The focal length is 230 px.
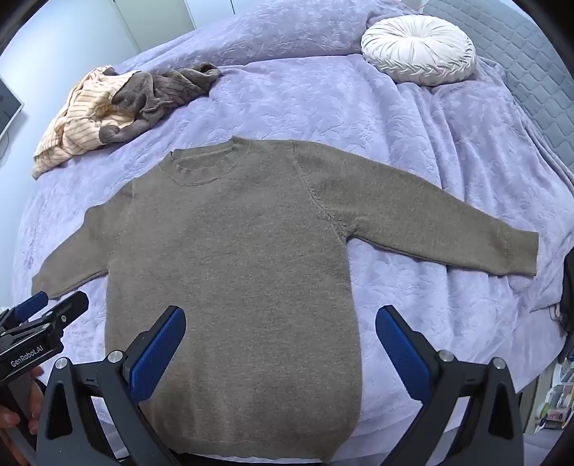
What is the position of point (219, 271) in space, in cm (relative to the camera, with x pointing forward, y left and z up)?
(29.7, 9.2, -5.3)

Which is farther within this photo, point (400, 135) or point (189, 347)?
point (400, 135)

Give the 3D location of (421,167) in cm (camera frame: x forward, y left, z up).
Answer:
(31.9, -22.5, 11.1)

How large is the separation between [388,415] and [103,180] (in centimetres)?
70.8

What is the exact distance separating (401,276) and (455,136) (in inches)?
12.71

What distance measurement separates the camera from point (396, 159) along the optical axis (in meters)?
0.347

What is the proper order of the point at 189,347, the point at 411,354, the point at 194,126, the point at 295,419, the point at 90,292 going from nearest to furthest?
1. the point at 411,354
2. the point at 295,419
3. the point at 189,347
4. the point at 90,292
5. the point at 194,126

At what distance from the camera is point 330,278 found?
28.4 centimetres

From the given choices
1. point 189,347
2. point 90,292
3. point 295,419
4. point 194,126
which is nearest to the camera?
point 295,419

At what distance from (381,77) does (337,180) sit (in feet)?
1.152

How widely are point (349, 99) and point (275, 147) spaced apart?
0.220m

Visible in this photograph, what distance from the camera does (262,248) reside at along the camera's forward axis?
308 mm

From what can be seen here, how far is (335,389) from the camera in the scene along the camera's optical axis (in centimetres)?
21.6

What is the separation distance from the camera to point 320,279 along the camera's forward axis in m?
0.284

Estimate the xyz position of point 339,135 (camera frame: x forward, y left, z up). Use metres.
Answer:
(0.378, -0.096, 0.179)

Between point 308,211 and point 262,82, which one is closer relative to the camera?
point 308,211

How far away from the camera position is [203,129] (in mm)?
418

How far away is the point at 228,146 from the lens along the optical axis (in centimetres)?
38.4

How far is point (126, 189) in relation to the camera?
0.375 meters

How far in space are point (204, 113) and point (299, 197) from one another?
1.059 ft

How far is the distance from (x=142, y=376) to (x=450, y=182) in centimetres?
45.0

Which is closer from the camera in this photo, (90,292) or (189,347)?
(189,347)

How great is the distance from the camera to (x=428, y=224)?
0.296m
